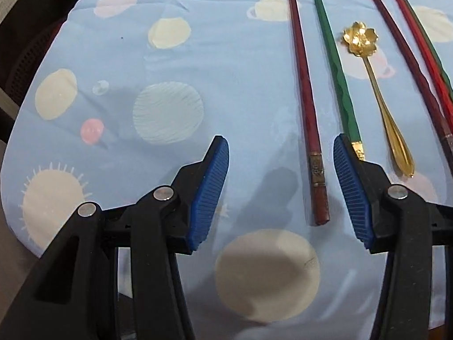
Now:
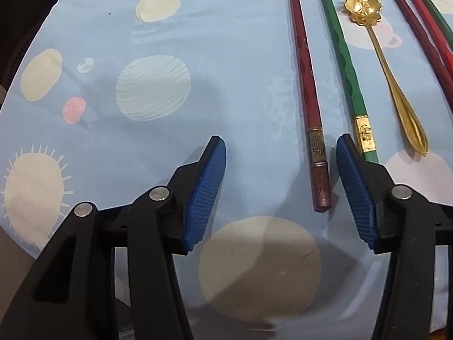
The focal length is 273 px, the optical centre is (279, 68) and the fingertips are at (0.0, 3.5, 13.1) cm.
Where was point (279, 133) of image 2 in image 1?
[283, 157]
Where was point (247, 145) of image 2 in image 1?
[254, 168]
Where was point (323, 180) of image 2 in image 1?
[322, 198]
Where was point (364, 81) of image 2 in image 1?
[359, 110]
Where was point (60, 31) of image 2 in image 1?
[72, 52]
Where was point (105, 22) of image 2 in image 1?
[118, 46]
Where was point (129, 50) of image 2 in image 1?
[144, 76]
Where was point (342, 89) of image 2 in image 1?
[339, 118]
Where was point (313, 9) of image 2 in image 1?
[314, 40]
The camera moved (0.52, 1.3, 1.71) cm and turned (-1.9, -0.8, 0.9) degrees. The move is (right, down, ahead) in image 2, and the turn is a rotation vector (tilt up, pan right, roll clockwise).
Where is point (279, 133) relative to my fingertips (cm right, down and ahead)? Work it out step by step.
Same point in image 1: (283, 157)
Lens distortion: too large to triangulate
Depth ~ 13.1 cm
Right of the camera = (x - centre x) * depth / focal length = (279 - 279) * 13.1 / 273 = 0.0 cm
Down from the camera = (y - centre y) * depth / focal length = (133 - 68) * 13.1 / 273 = 3.1 cm
From the fingertips = (right, down, depth) - fingertips = (0.0, 3.1, 13.1) - (0.0, 3.5, 13.1) = (0.0, -0.4, 0.0) cm
Between the fingers? yes
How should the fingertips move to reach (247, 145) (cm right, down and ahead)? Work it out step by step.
Same point in image 1: (254, 168)
Lens distortion: too large to triangulate
Depth ~ 12.7 cm
Right of the camera = (x - centre x) * depth / focal length = (247 - 279) * 12.7 / 273 = -1.5 cm
Down from the camera = (y - centre y) * depth / focal length = (145 - 68) * 12.7 / 273 = 3.6 cm
From the fingertips = (right, down, depth) - fingertips = (-1.5, 3.6, 12.7) - (0.0, 3.5, 13.1) = (-1.5, 0.1, -0.4) cm
Between the fingers? yes
